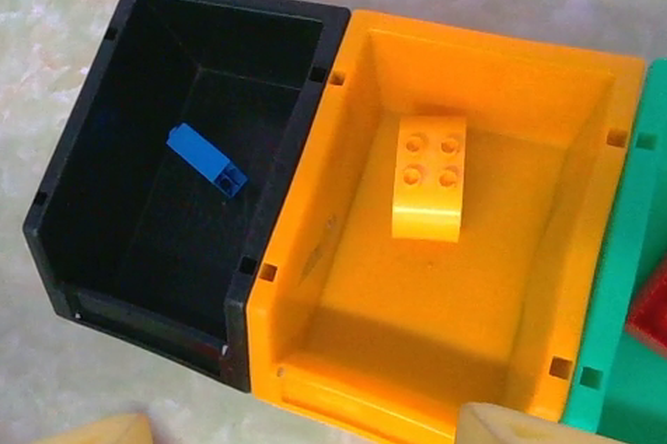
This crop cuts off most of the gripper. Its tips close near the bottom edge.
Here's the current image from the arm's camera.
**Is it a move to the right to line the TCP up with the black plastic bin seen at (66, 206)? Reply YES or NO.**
NO

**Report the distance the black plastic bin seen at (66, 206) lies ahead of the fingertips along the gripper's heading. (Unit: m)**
0.180 m

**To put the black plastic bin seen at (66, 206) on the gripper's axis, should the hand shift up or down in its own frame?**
down

